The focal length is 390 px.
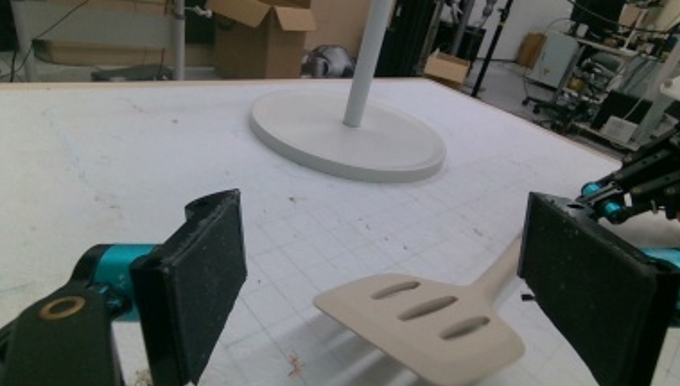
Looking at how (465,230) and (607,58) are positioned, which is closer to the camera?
(465,230)

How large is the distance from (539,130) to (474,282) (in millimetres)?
471

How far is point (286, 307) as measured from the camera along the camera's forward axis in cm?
19.6

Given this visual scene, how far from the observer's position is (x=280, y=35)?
211.0cm

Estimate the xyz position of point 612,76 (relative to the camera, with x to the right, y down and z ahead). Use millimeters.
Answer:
(2315, -990, 3252)

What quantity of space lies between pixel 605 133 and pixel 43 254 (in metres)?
3.760

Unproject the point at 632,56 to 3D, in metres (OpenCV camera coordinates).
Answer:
(2.403, -1.121, 3.146)

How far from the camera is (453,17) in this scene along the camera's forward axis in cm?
338.7

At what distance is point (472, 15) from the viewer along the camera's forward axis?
3428 millimetres

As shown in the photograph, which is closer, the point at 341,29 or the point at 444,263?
the point at 444,263

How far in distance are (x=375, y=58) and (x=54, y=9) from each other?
1.727 metres

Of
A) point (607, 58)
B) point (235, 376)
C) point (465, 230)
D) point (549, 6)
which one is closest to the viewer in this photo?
point (235, 376)

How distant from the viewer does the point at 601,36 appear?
331.1cm

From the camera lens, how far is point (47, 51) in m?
2.103

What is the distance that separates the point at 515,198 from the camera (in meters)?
0.371

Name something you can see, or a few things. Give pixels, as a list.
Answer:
- spatula (426, 325)

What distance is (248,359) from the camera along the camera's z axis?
166mm
